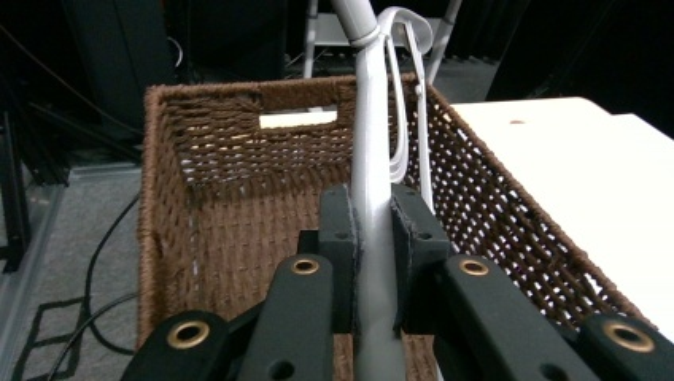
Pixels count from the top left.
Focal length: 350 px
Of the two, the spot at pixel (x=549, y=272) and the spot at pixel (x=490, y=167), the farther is the spot at pixel (x=490, y=167).
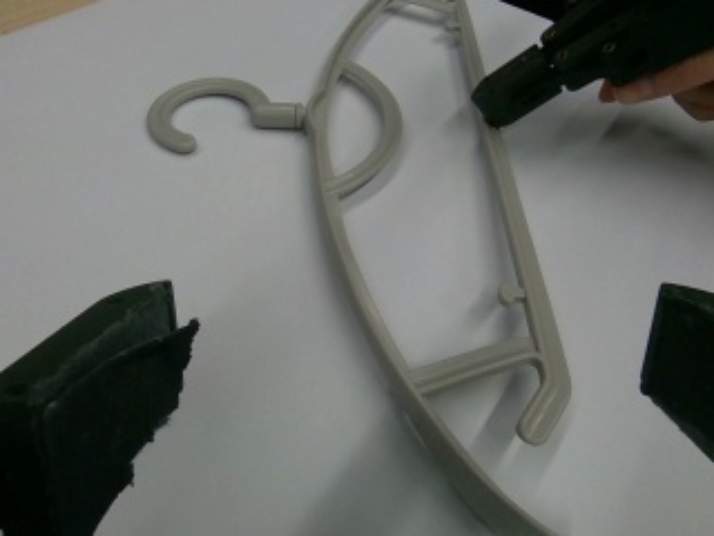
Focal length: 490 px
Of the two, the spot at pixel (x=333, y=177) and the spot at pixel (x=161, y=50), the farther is the spot at pixel (x=161, y=50).
